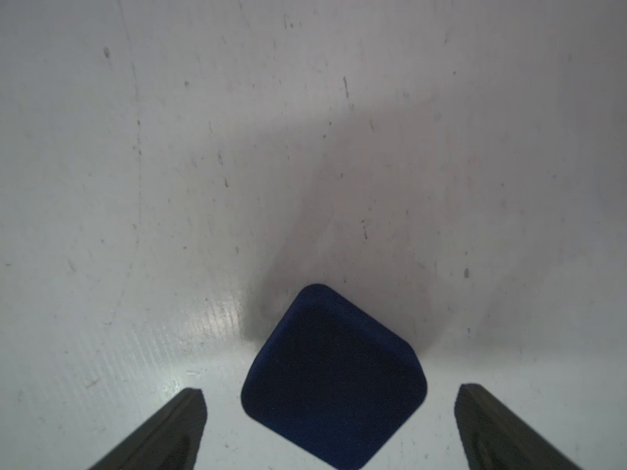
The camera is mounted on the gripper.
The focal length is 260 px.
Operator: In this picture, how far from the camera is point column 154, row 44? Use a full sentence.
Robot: Point column 154, row 44 appears at a camera distance of 0.095 metres.
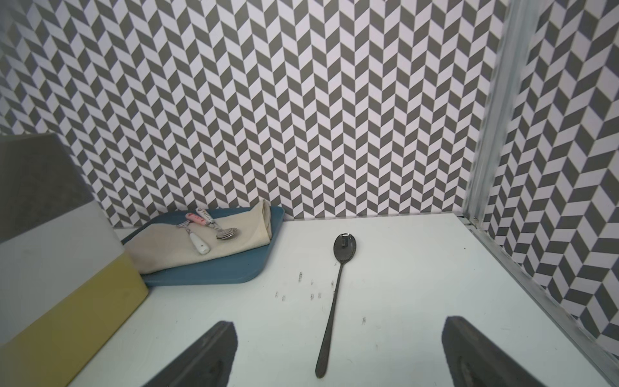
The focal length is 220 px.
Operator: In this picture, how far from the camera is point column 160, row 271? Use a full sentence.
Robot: Point column 160, row 271 appears at a camera distance of 0.358 metres.
